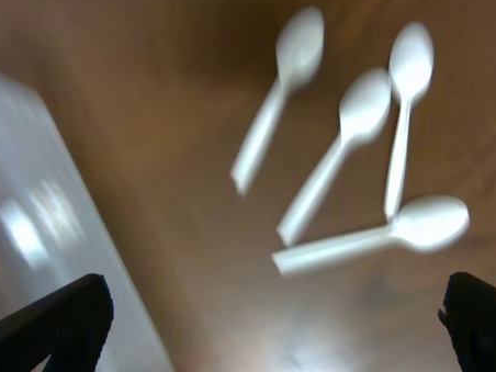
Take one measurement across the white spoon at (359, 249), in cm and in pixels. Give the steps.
True size ≈ 15.4 cm
Endpoints: (297, 273), (466, 209)
Size in the image = √((466 - 297)² + (273 - 209)²) = 181 px
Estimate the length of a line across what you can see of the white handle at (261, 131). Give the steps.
True size ≈ 9.9 cm
Endpoints: (237, 187), (281, 86)
Size in the image = √((281 - 237)² + (187 - 86)²) = 110 px
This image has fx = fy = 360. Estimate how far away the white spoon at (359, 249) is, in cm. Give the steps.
Depth = focal length × true size / size in the image = 360 × 15.4 / 181 = 30.6 cm
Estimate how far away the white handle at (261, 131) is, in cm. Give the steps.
Depth = focal length × true size / size in the image = 360 × 9.9 / 110 = 32.4 cm
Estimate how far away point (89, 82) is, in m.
0.342
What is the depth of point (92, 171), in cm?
33.5
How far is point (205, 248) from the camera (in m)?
0.320
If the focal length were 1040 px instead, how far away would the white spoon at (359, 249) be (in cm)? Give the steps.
Depth = focal length × true size / size in the image = 1040 × 15.4 / 181 = 88.5 cm
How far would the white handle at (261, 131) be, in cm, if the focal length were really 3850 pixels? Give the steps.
Depth = focal length × true size / size in the image = 3850 × 9.9 / 110 = 346.5 cm
